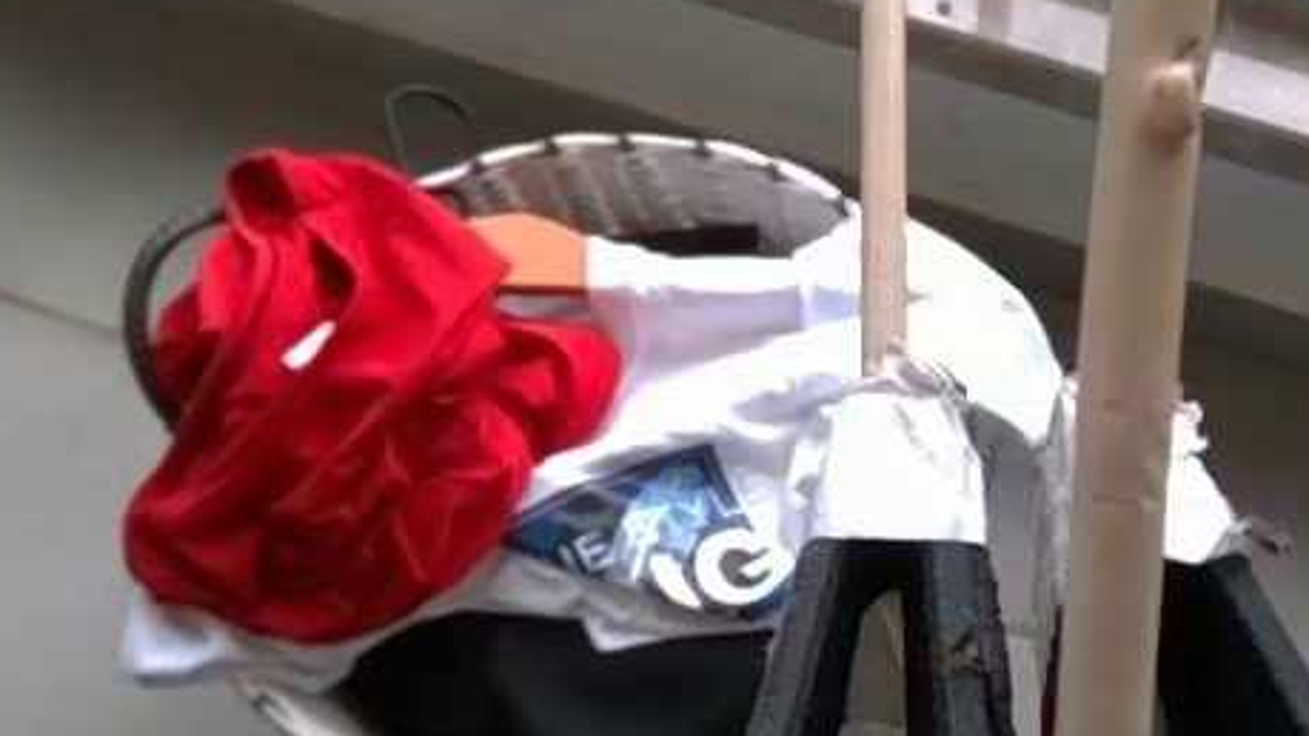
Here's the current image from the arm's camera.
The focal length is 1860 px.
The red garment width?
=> About 186 mm.
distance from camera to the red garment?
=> About 794 mm.
